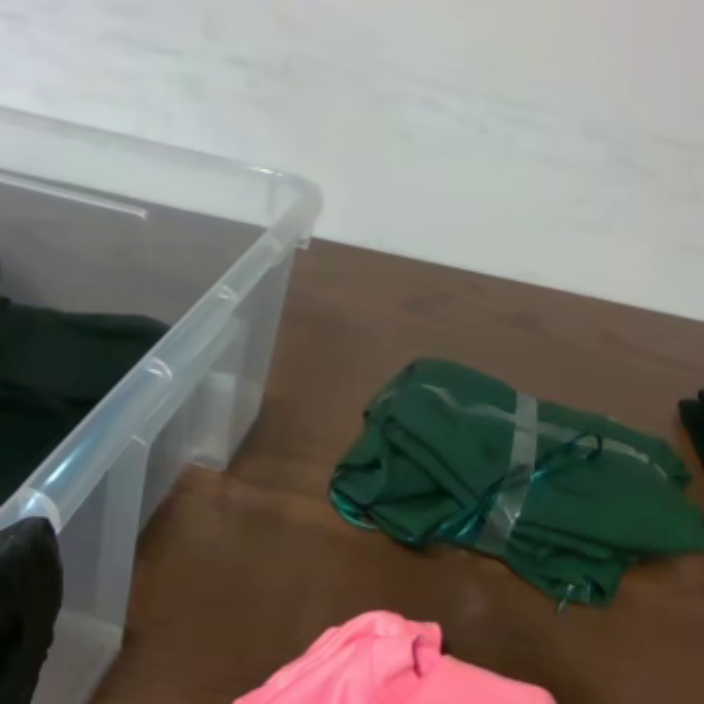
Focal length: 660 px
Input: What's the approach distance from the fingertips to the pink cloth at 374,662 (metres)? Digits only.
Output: 0.092
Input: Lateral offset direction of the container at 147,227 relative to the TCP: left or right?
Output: left
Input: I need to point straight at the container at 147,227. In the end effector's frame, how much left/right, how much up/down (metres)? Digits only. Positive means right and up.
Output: -0.131, -0.026
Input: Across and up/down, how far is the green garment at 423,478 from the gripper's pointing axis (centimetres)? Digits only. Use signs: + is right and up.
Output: 1.8, -12.2
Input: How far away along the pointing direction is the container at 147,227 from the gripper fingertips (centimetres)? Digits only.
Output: 28.1
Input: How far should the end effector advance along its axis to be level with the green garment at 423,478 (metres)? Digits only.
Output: 0.186
